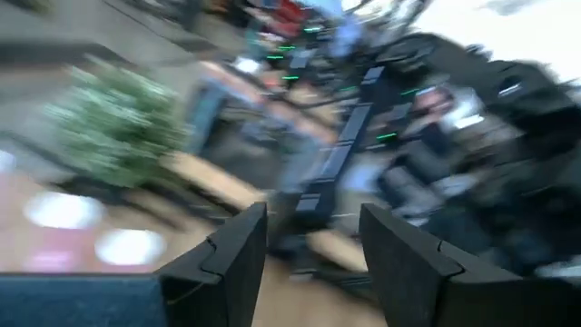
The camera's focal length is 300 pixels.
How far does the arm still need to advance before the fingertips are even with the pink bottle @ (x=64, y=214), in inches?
5.6in

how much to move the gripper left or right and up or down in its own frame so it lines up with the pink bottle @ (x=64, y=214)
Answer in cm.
Left 22.4cm / down 8.0cm

